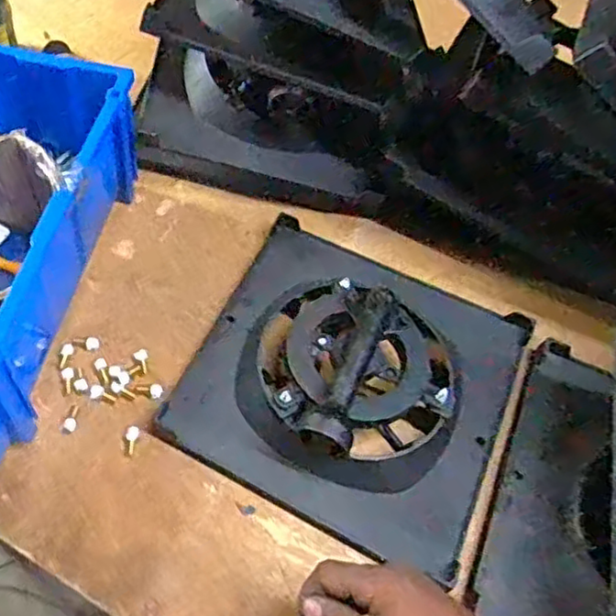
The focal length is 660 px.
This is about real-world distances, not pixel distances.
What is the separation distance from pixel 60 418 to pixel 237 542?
0.21 metres

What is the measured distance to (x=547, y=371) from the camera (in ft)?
2.45

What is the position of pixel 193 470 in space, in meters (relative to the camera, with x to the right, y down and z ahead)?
(-0.118, 0.158, 0.641)

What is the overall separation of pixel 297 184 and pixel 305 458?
330 mm

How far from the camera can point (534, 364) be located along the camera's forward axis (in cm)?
74.8

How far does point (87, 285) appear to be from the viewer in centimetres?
72.5

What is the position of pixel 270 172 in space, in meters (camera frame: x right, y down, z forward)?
(-0.053, -0.166, 0.797)

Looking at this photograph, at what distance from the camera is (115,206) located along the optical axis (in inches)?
30.91

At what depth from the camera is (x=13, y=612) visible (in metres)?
1.24

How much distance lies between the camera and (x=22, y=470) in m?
0.61

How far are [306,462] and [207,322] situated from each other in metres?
0.18

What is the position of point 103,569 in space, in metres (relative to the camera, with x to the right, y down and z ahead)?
(-0.190, 0.235, 0.583)

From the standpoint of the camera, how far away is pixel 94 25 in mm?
962

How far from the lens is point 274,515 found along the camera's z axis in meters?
0.64

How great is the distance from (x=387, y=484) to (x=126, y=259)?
37.3 cm

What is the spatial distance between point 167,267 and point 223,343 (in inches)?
5.02

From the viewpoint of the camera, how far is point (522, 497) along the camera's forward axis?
0.69 meters
